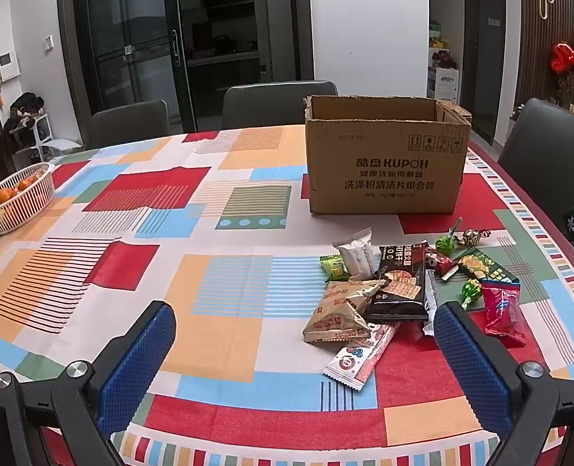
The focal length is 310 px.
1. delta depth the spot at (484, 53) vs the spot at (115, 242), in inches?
77.6
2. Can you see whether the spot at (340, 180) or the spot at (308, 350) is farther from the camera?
spot at (340, 180)
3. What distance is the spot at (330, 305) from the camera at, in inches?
11.7
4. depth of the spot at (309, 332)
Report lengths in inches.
11.9
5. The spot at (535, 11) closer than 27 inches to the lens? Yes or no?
no
